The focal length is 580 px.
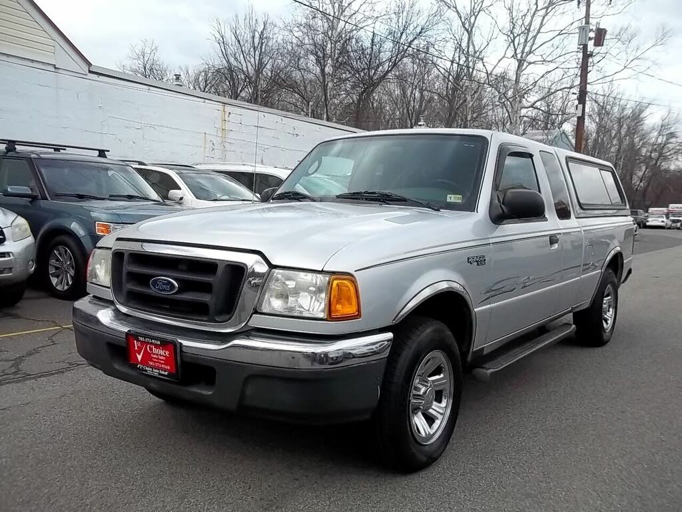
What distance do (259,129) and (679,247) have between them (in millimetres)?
16434

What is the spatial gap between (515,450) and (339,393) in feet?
4.75

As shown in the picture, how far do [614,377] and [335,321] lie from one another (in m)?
3.40

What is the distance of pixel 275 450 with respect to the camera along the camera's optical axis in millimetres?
3201

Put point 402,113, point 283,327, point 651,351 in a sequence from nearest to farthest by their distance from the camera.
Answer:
point 283,327 < point 651,351 < point 402,113

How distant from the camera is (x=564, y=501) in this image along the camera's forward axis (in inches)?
111

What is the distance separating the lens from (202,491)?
2.75 m

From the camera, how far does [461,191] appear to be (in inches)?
145

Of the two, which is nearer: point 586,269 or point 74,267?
point 586,269

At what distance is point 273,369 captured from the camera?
245 cm

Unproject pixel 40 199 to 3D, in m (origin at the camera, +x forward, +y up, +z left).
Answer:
(7.36, 0.72, 3.78)

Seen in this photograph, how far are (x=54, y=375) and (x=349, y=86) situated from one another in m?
29.8

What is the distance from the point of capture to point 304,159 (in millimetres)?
4648

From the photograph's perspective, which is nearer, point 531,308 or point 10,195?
point 531,308

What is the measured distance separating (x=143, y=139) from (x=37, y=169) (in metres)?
7.16

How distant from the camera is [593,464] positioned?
10.6ft

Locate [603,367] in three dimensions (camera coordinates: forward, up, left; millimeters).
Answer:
(5191, -985, -2335)

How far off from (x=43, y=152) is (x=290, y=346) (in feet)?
22.6

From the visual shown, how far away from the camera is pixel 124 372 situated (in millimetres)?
2881

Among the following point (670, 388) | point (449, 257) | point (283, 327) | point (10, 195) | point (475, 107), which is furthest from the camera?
point (475, 107)

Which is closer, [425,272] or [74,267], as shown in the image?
[425,272]

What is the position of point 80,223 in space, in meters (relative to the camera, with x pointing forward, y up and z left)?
(6.84, 0.38, 3.05)

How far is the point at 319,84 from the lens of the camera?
3139 cm
